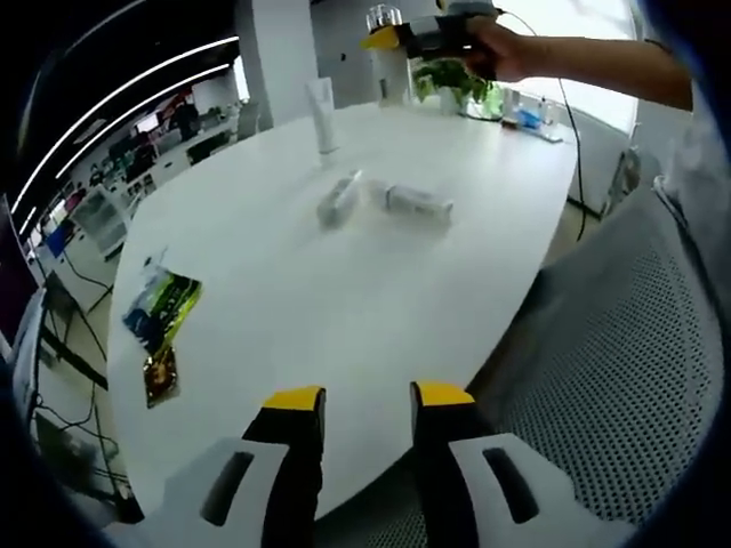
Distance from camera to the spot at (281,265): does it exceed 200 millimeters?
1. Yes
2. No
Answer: 1
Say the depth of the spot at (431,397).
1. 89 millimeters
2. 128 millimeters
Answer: 1
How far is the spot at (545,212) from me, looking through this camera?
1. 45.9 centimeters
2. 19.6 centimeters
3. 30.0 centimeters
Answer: 3
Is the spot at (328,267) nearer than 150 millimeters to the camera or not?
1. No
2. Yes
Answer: 1
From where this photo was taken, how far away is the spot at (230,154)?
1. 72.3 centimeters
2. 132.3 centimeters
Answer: 1
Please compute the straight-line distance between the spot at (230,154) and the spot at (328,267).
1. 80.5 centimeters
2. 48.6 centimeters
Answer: 1
